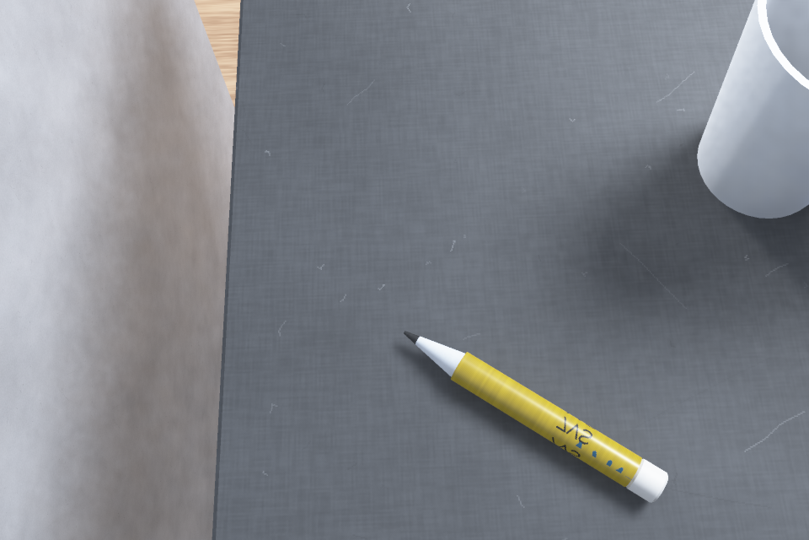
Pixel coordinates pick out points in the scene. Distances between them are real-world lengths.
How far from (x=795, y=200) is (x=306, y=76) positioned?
23.3 centimetres

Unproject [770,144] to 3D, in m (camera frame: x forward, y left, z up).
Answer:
(0.304, -0.142, 0.049)

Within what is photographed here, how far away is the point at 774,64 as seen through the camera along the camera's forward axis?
27.4 cm

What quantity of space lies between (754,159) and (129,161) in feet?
1.618

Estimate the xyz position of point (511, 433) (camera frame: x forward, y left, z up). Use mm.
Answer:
(325, -44, -68)

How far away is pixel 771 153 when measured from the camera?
308 millimetres

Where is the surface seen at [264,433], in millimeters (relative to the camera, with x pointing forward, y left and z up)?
(326, 58, -68)

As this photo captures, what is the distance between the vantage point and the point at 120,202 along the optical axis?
0.619 meters

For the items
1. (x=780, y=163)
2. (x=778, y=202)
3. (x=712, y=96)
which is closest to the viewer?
(x=780, y=163)

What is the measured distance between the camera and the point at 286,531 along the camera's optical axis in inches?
12.26

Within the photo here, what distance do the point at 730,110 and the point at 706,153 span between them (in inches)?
1.58

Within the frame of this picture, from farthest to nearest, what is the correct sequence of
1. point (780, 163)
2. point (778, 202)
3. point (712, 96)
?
1. point (712, 96)
2. point (778, 202)
3. point (780, 163)

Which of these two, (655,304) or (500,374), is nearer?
(500,374)

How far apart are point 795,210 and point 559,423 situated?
0.493ft

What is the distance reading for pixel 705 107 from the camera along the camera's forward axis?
15.06 inches

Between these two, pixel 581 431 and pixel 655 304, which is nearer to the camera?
pixel 581 431

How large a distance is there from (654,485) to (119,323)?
442 mm

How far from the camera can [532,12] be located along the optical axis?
405mm

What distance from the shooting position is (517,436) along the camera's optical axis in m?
0.324

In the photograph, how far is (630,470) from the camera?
30.6 centimetres

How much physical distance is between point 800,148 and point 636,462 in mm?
135

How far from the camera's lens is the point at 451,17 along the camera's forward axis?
405 mm
